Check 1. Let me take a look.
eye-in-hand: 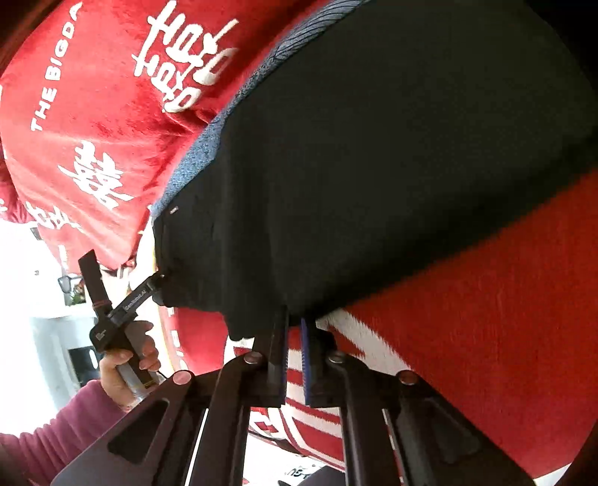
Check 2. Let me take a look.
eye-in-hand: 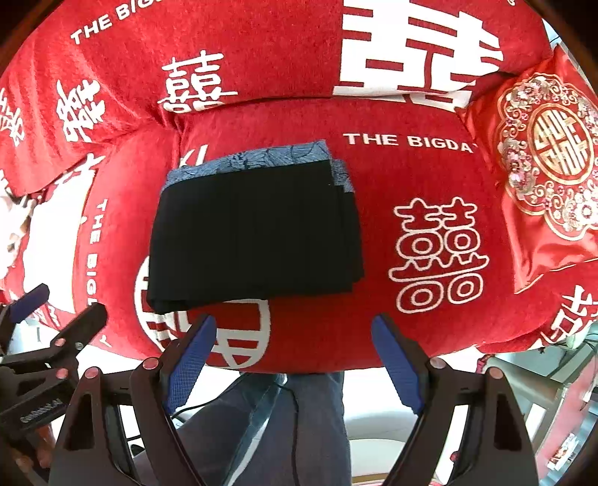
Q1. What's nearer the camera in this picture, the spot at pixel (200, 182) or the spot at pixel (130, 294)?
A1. It's the spot at pixel (200, 182).

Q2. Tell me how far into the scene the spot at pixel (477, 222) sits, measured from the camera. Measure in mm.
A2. Approximately 294 millimeters.

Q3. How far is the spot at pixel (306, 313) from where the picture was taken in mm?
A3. It's about 308 millimeters away.

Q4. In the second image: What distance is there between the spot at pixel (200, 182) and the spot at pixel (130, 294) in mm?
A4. Close to 257 millimeters.

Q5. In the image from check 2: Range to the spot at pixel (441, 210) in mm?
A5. 306 millimeters or so.

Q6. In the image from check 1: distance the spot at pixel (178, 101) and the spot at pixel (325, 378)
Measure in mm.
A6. approx 344 millimeters

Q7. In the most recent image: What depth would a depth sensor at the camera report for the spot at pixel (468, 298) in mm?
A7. Estimated at 284 millimeters.

